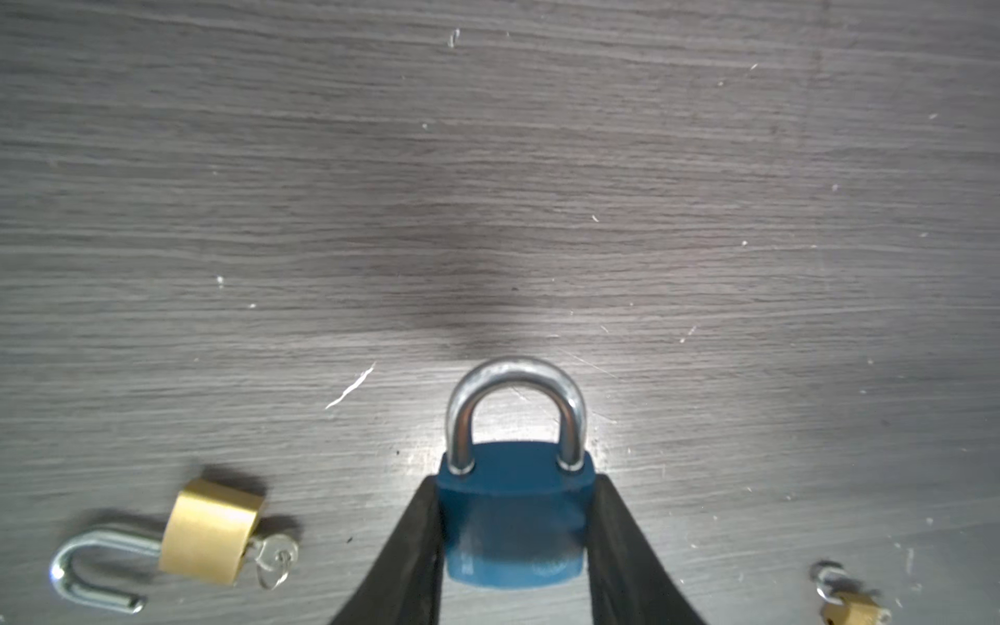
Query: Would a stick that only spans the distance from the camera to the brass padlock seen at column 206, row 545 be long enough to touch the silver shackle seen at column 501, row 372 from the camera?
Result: yes
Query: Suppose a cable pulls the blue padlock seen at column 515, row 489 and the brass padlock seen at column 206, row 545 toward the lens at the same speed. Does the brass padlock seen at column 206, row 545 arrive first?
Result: no
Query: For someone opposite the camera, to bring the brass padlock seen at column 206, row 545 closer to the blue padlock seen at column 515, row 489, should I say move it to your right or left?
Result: left
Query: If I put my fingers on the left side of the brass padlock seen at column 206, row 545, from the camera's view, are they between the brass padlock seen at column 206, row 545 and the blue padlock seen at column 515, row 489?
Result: no
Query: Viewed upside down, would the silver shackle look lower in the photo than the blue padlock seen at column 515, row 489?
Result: yes
